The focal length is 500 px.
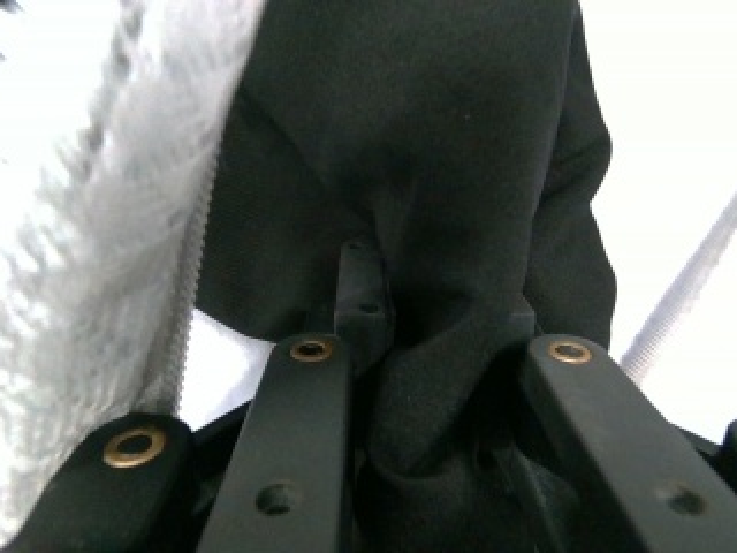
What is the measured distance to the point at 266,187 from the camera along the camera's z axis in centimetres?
11.9

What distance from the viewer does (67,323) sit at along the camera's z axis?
64 mm

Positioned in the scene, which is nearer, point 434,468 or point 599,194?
point 434,468

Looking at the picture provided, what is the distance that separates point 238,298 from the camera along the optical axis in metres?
0.127

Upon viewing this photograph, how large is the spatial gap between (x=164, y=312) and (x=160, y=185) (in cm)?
2.0

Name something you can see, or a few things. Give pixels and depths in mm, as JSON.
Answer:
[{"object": "dark black cloth garment", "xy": [431, 208], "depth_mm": 80}]

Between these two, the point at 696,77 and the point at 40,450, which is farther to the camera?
the point at 696,77

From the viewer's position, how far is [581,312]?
10.6cm

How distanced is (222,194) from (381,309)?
0.209 ft

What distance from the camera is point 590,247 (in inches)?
4.44

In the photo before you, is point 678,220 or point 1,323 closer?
point 1,323

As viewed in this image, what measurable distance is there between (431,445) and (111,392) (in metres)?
0.047

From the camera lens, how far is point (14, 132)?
0.061m

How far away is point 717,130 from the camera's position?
14.7cm

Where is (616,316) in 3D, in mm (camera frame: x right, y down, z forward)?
(59, 10, 118)

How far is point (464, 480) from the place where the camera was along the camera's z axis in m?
0.076

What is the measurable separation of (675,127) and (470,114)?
9.8 cm

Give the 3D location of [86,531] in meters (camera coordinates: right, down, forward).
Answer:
(-0.028, 0.025, 0.050)
